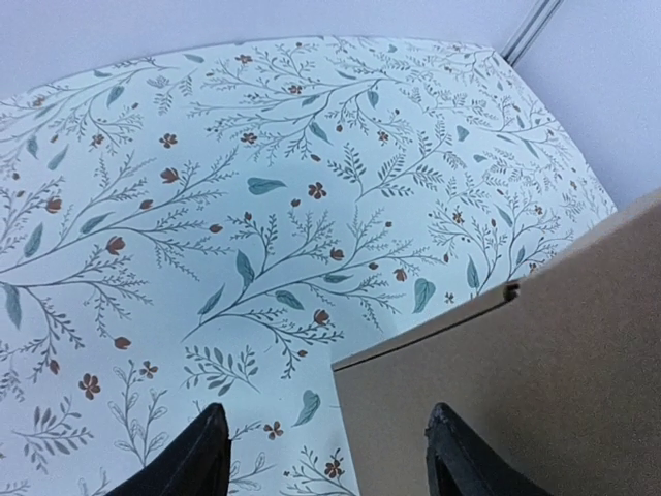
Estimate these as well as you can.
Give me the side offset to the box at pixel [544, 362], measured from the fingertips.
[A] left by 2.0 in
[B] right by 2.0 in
[B]
